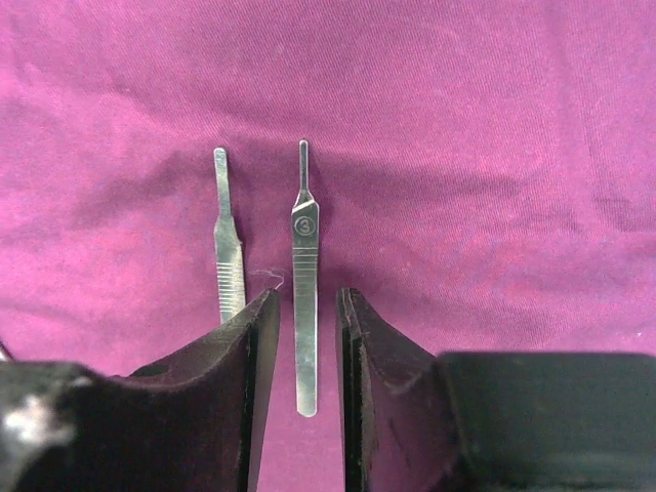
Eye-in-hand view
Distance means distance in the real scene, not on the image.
Distance of pixel (497, 59) relative to pixel (159, 111)? 10.3 cm
If you stretched a string from pixel (631, 37) straight to pixel (493, 344), how long would it be? 11.6 cm
Which of these is closer to the viewer: pixel (253, 224) or pixel (493, 344)? pixel (253, 224)
is pixel (497, 59) further away than 20 cm from cam
Return a boolean. false
